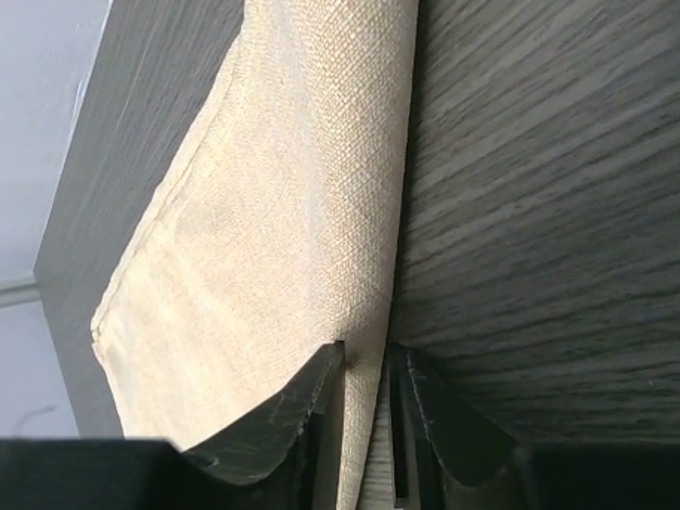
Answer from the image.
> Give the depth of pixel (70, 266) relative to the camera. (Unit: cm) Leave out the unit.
51.9
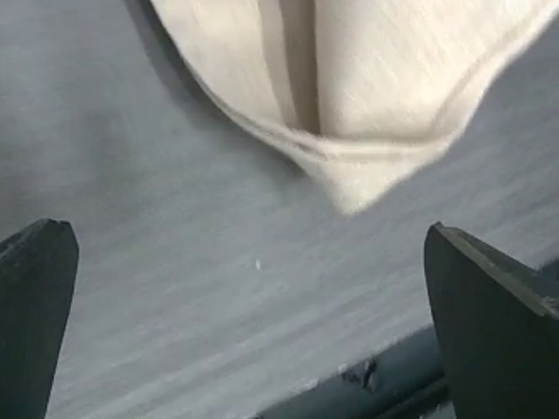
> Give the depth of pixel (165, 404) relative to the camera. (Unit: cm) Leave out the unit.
23.1
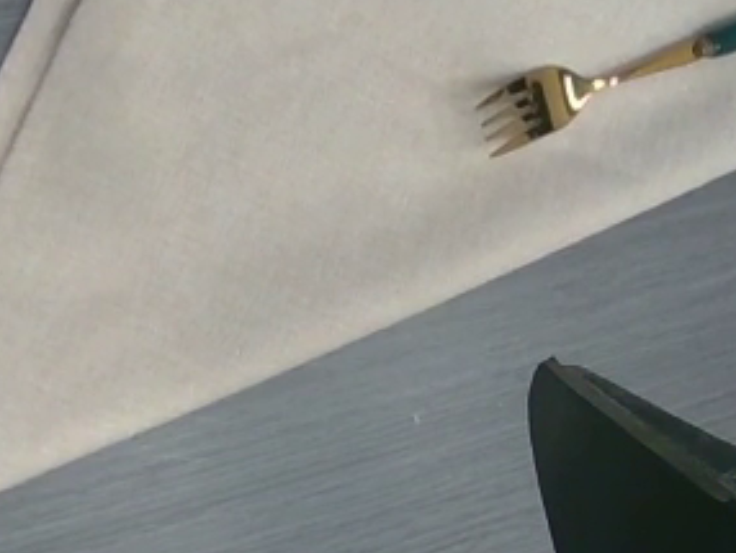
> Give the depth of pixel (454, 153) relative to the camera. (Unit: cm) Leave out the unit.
37.2
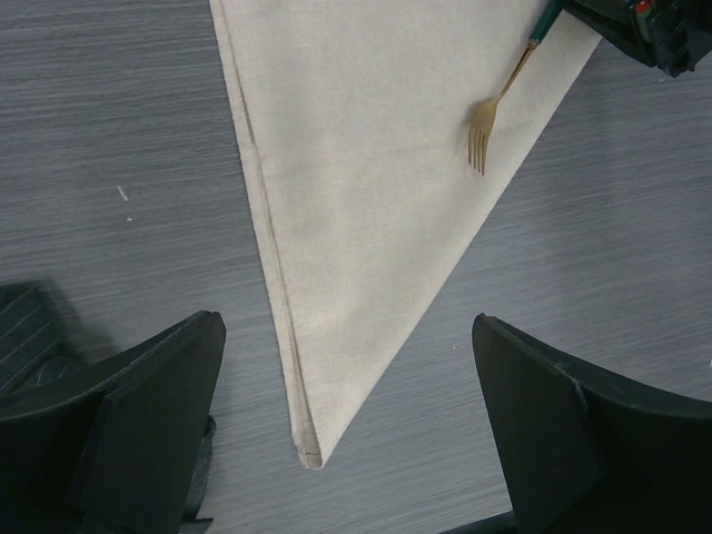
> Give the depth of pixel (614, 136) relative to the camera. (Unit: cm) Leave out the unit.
36.9
